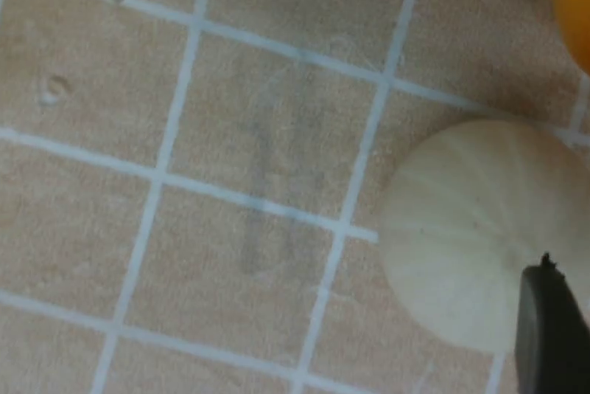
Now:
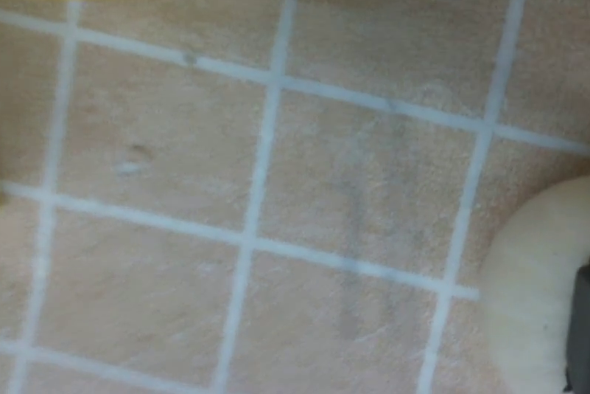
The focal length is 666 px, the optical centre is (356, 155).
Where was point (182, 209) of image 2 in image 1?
[98, 140]
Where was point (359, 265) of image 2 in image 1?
[263, 204]
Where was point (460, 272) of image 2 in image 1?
[355, 213]
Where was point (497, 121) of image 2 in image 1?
[394, 75]
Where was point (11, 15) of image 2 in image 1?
out of view
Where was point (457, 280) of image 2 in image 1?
[352, 221]
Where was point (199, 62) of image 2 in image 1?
[126, 1]
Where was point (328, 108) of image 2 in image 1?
[244, 53]
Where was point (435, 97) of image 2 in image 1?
[342, 50]
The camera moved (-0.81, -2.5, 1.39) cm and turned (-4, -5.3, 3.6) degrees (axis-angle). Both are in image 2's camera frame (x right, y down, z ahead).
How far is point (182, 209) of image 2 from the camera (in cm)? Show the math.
Same point in image 1: (98, 140)
Lens distortion: small
With the camera's turn undone = (98, 140) rotated by (4, 5.3, -3.6) degrees = (164, 108)
Parallax in y = 108 - 209 = -101 px
Pixels from centre = 108 - 155 = -47 px
Depth = (focal length · move down - pixels from centre · move ahead) / parallax = (666 · (-2.5) - (-47) · 1.39) / (-101) = (-1665 - (-65.33)) / (-101) = -1599.67 / (-101) = 15.8 cm
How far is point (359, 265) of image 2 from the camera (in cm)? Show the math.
Same point in image 1: (263, 204)
Lens distortion: small
With the camera's turn undone = (263, 204) rotated by (4, 5.3, -3.6) degrees = (327, 161)
Parallax in y = 161 - 265 = -104 px
Pixels from centre = 161 - 155 = 6 px
Depth = (focal length · move down - pixels from centre · move ahead) / parallax = (666 · (-2.5) - 6 · 1.39) / (-104) = (-1665 - 8.34) / (-104) = -1673.34 / (-104) = 16.1 cm
